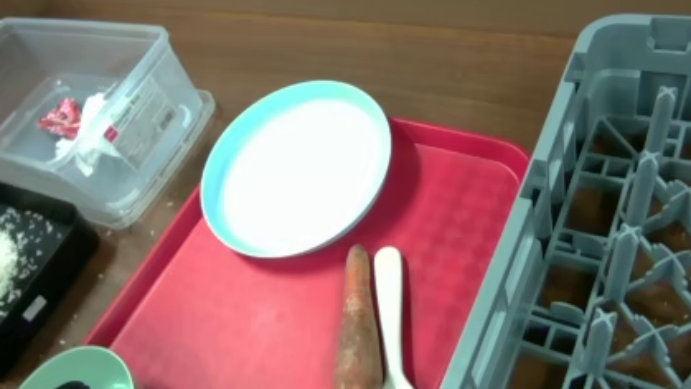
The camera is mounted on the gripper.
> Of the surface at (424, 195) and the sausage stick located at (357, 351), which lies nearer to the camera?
The sausage stick located at (357, 351).
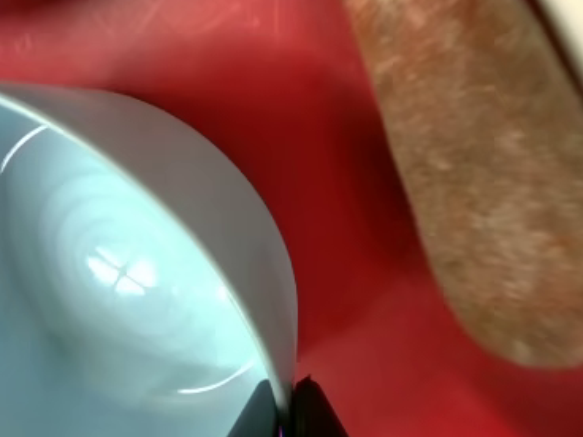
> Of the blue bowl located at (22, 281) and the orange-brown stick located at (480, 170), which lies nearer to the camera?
The orange-brown stick.
